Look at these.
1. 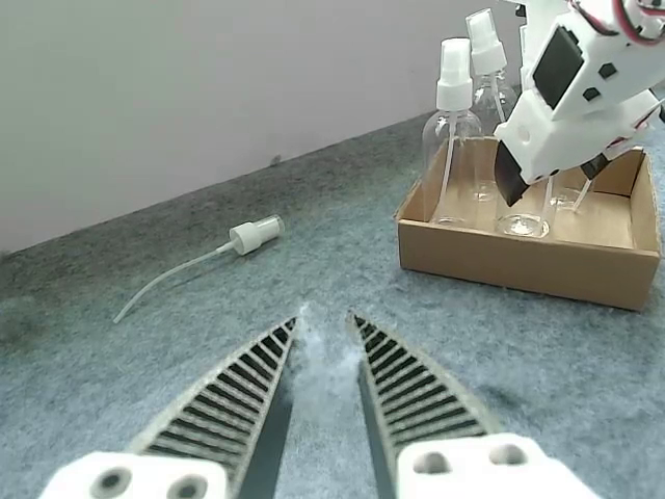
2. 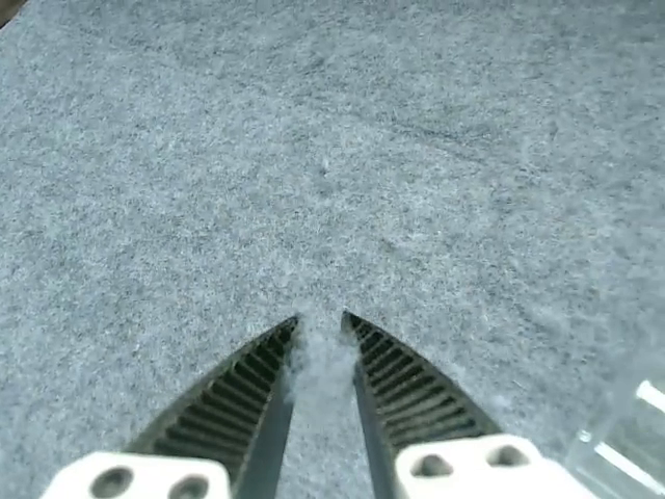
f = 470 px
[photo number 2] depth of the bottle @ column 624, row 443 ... 0.145 m
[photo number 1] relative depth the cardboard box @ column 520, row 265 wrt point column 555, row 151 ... 0.051 m
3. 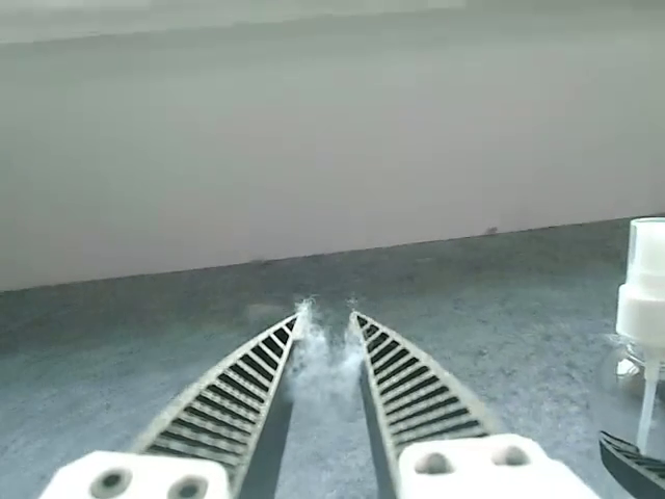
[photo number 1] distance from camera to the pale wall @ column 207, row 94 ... 0.440 m
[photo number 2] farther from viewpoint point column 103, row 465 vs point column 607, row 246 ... point column 607, row 246
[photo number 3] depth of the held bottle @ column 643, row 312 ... 0.180 m
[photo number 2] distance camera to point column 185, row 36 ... 0.295 m
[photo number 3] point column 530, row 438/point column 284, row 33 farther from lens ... point column 284, row 33
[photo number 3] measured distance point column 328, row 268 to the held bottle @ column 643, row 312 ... 0.341 m
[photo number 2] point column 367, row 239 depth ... 0.199 m
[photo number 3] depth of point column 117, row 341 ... 0.423 m
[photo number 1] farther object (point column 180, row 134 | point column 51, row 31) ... point column 180, row 134
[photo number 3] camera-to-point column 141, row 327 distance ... 0.437 m
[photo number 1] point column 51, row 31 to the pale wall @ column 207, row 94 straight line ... 0.129 m
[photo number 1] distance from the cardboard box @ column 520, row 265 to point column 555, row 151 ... 0.079 m
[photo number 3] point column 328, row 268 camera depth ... 0.498 m
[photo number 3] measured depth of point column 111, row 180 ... 0.460 m
